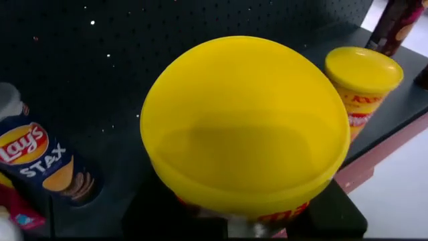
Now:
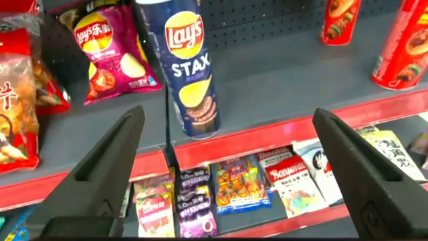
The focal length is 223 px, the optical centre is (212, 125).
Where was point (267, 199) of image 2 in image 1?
out of view
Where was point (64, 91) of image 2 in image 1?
out of view
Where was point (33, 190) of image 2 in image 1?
out of view
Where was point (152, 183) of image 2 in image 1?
out of view
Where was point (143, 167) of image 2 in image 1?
out of view
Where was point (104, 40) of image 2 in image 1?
out of view
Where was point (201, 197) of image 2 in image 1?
out of view
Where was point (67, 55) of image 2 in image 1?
out of view
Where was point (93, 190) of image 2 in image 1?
on the gripper
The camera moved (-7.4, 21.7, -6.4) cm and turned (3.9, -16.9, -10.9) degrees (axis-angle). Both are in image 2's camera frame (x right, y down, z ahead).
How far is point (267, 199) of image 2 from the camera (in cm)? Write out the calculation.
In image 1: out of view, so can't triangulate
Depth by eye ≈ 65.6 cm
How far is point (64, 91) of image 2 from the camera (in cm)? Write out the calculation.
In image 1: out of view, so can't triangulate
Depth by eye ≈ 48.1 cm
